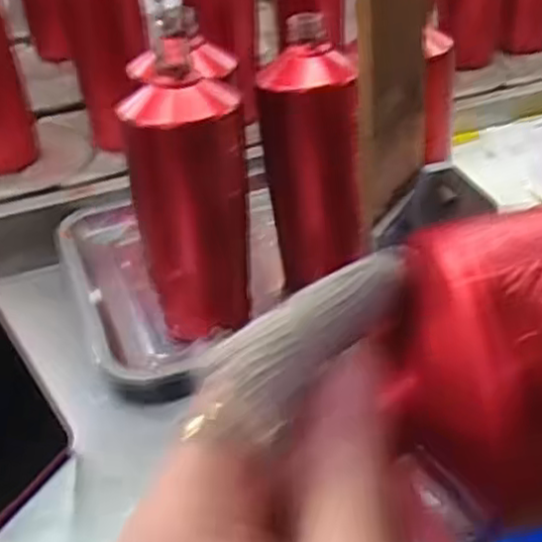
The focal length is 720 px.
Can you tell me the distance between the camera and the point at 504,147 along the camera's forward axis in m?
0.82

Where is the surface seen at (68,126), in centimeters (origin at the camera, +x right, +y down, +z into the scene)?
(-23.0, -16.5, 82.6)

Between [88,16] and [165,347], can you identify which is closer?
[165,347]

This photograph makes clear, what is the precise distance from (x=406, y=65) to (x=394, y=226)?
6.65 inches

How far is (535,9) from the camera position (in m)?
0.95

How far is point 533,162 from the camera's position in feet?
2.66

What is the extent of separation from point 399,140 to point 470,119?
0.40 meters

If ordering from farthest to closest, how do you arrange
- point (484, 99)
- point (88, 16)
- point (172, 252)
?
point (484, 99)
point (88, 16)
point (172, 252)

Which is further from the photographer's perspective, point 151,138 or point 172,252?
point 172,252

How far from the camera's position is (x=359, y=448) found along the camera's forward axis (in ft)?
0.54

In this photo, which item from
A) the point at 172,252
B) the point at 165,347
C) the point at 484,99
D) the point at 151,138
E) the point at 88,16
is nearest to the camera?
the point at 151,138

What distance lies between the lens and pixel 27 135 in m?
0.76

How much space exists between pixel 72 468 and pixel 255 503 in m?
0.33

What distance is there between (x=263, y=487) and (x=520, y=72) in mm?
854

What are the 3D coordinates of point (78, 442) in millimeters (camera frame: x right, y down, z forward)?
(-123, 110, 470)

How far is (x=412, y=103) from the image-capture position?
1.492 feet

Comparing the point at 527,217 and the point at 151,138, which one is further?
the point at 151,138

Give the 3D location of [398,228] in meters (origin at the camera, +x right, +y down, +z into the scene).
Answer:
(0.088, -0.029, 0.490)

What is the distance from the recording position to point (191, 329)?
0.53 m

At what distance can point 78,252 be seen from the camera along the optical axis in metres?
0.65

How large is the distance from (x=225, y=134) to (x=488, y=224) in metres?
0.29

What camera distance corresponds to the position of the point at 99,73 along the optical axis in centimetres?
69.5

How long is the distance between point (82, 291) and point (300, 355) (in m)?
0.49
